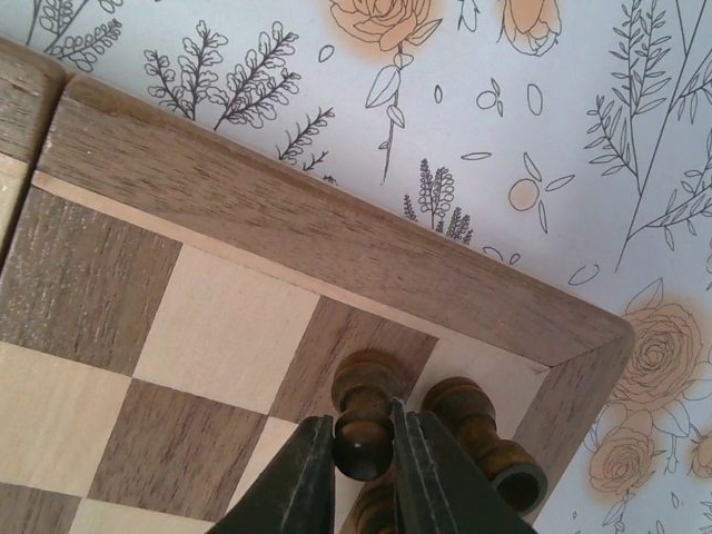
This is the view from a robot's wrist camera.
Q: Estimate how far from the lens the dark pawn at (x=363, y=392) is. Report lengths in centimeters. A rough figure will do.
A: 10 centimeters
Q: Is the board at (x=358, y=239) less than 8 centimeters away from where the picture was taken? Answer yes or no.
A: No
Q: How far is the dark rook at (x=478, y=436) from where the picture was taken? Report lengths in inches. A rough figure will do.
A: 4 inches
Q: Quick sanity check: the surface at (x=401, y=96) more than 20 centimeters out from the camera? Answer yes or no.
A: No
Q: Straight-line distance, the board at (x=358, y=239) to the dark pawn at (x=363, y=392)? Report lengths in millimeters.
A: 32 millimeters
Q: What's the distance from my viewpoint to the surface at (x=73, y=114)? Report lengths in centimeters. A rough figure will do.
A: 8 centimeters
